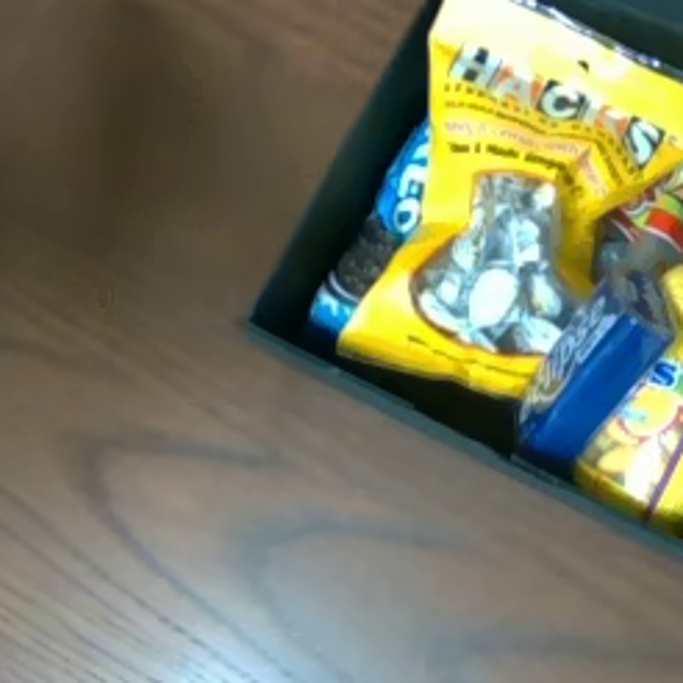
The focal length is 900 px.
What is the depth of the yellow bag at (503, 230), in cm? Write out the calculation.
True span ≈ 14.6 cm
Edges: (439, 376), (591, 31)
Span in pixels = √((591 − 439)² + (376 − 31)²) = 377 px
Distance = focal length × true span / span in pixels = 900 × 14.6 / 377 = 34.9 cm
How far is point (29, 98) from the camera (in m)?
0.481
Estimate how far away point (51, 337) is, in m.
0.448
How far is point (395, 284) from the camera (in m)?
0.357
